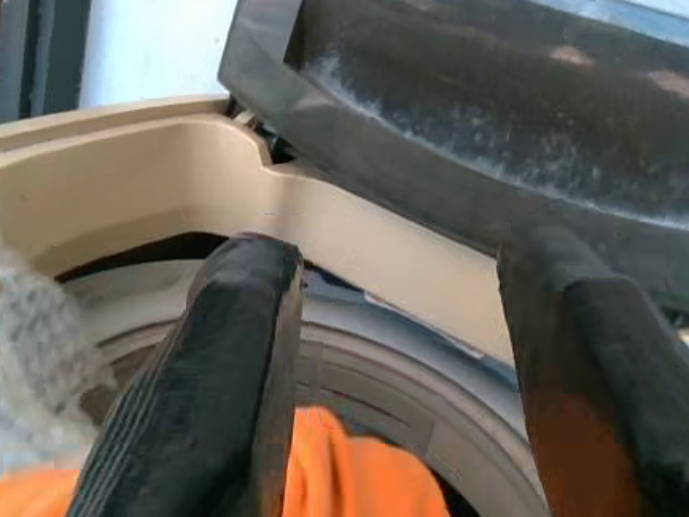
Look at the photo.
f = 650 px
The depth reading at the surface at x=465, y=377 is 469 mm.
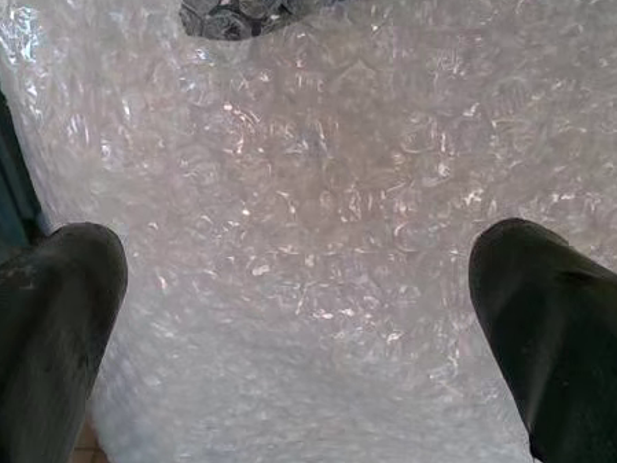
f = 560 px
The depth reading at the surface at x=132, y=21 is 142 mm.
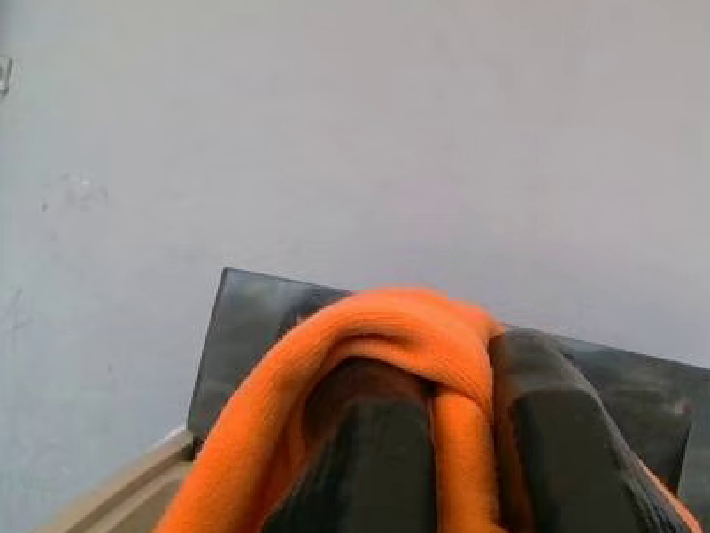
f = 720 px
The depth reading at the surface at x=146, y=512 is 488 mm.
